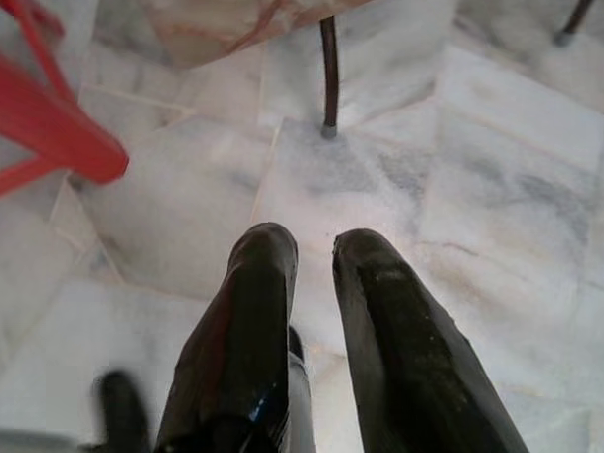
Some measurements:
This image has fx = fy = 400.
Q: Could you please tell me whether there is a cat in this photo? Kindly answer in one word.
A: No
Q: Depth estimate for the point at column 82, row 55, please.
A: Close to 693 millimeters.
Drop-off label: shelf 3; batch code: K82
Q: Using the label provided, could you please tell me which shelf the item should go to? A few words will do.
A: Shelf 3
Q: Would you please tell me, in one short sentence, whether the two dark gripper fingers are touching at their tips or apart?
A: The two finger tips are apart, with a gap between them.
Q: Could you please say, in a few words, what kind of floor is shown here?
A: A pale, marble-like tiled floor
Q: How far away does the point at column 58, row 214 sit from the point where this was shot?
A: Somewhere near 647 millimeters.
